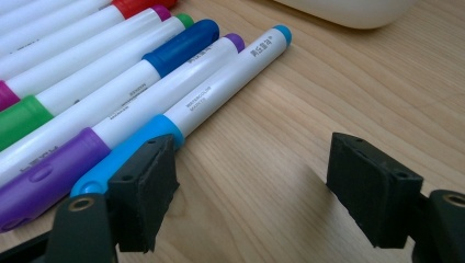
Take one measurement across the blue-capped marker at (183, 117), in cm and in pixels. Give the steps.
Actual size ≈ 1.4 cm
Edges: (174, 105), (193, 129)
Size in the image = √((193 − 174)² + (129 − 105)²) = 31 px
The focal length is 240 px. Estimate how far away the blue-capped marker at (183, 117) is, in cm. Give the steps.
Depth = focal length × actual size ÷ size in the image = 240 × 1.4 ÷ 31 = 10.8 cm
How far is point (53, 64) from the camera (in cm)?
11.4
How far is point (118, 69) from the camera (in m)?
0.118
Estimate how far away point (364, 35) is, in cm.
15.7
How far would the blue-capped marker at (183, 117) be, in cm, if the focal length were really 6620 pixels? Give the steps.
Depth = focal length × actual size ÷ size in the image = 6620 × 1.4 ÷ 31 = 299.0 cm
